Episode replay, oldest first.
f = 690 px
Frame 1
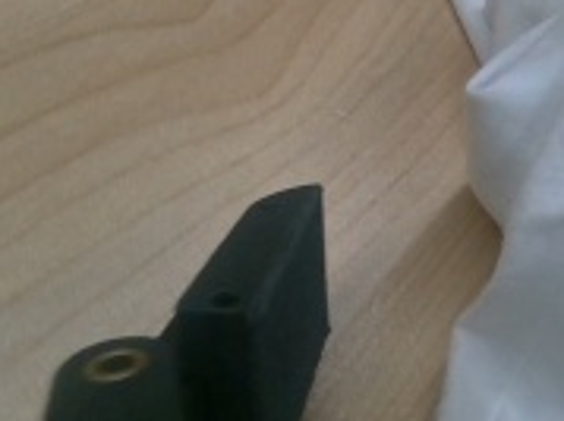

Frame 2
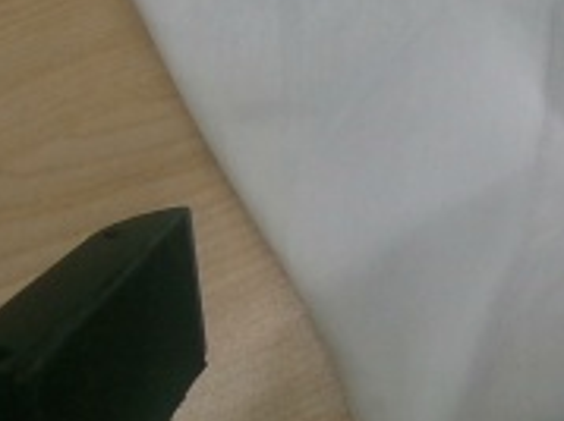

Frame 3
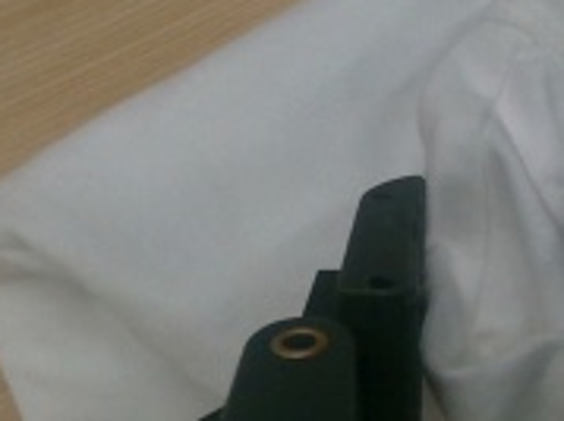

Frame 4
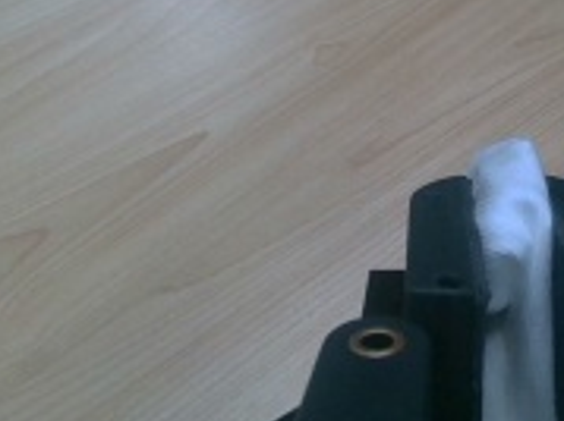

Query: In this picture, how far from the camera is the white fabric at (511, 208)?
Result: 9.3 centimetres
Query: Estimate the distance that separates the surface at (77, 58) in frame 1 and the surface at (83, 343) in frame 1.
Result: 6.2 centimetres
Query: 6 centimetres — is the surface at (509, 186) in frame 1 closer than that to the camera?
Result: No
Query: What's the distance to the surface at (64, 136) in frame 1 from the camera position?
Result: 14.3 centimetres
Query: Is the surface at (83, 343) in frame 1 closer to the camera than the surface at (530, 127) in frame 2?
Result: Yes
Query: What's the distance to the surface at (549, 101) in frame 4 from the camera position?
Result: 30.7 centimetres
